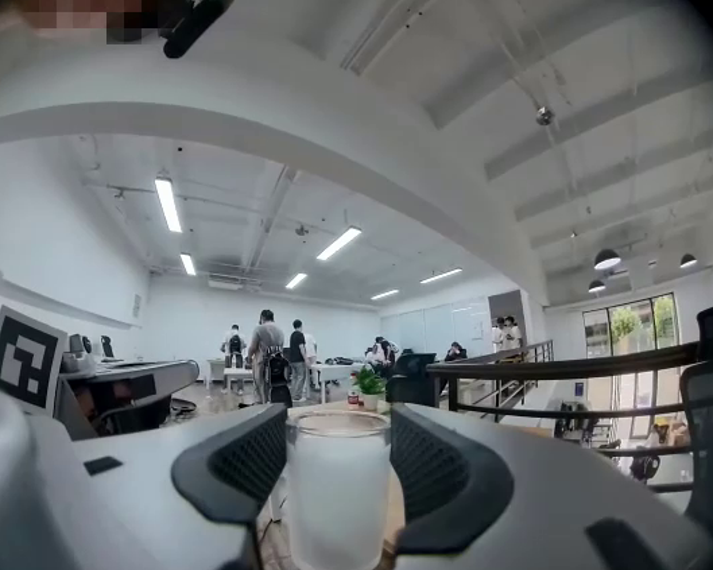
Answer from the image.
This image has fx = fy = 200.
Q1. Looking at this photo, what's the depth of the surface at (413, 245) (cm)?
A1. It's roughly 543.3 cm from the lens.

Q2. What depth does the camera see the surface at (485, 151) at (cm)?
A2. Roughly 268.9 cm from the viewpoint.

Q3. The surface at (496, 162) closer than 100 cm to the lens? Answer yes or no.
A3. no

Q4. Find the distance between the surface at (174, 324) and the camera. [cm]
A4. Roughly 458.9 cm.

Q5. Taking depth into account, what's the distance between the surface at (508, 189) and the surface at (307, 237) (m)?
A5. Just about 4.386 m.

